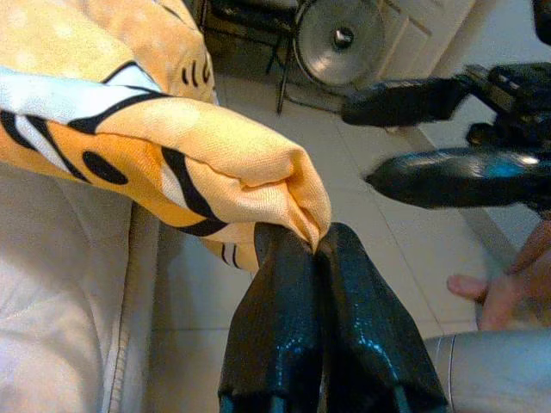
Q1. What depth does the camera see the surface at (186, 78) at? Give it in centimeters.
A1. The surface at (186, 78) sits about 41.2 centimeters away.

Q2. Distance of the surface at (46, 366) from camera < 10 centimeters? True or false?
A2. False.

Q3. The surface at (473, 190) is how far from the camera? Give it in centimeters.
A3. About 13.9 centimeters.

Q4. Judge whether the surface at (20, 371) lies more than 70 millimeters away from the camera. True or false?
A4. True.

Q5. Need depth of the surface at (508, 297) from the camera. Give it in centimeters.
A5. Somewhere near 102.4 centimeters.

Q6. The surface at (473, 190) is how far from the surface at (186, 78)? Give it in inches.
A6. Roughly 14.2 inches in a straight line.

